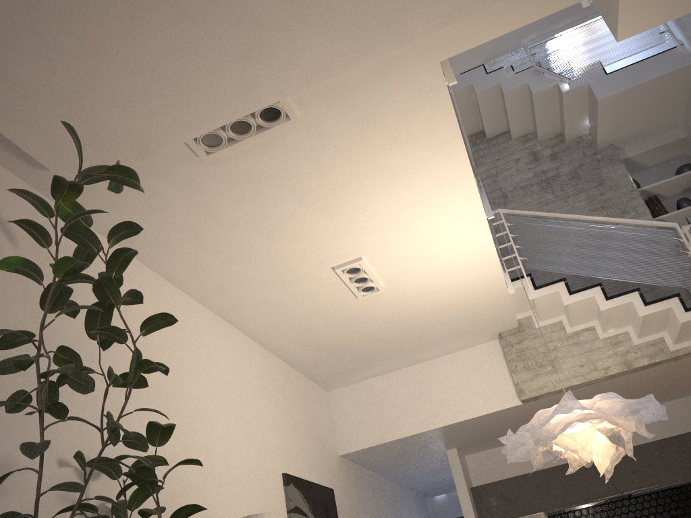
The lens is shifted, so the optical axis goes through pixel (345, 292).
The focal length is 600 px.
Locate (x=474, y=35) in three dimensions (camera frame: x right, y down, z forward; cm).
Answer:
(70, -139, 323)

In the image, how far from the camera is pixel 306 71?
308 centimetres

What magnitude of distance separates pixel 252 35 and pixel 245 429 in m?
3.38

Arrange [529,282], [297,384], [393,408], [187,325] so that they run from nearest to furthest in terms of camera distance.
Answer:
[187,325] → [529,282] → [297,384] → [393,408]

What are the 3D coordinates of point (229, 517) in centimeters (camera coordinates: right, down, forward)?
(-87, 168, 445)

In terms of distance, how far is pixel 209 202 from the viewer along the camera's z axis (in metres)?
4.02

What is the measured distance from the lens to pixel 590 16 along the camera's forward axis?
7.08 metres

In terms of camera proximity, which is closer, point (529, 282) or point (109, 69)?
point (109, 69)

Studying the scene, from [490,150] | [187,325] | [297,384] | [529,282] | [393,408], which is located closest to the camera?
[187,325]

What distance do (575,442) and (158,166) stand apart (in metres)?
3.13

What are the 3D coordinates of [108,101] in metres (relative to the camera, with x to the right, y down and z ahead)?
(-1.19, -0.96, 3.02)

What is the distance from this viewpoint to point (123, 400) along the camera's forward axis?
3754 mm

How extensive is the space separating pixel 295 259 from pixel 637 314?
139 inches

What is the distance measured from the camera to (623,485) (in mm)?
7357

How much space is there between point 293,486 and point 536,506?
11.9 feet

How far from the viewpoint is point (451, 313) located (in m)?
6.25

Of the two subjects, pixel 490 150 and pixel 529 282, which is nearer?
pixel 529 282

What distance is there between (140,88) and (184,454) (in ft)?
8.11

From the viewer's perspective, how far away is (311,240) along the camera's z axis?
462 cm

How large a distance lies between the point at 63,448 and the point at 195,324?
189cm

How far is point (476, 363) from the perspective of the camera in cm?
706

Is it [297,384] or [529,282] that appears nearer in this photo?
[529,282]

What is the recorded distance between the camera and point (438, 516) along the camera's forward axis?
430 inches
